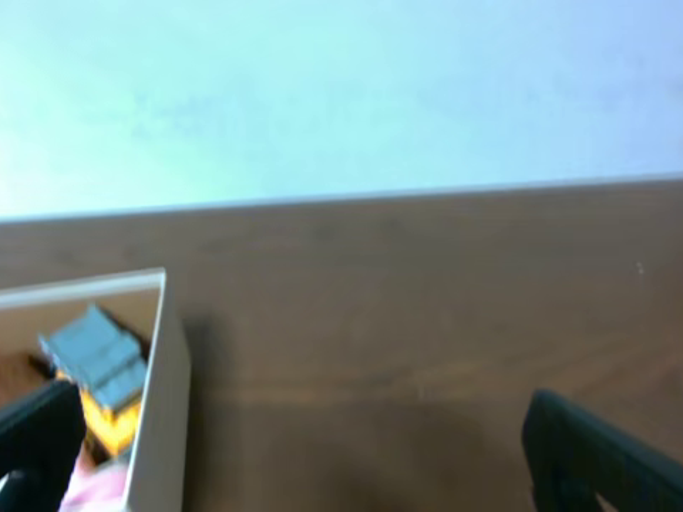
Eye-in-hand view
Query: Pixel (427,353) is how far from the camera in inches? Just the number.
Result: 16.3
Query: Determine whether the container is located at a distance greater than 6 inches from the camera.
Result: Yes.
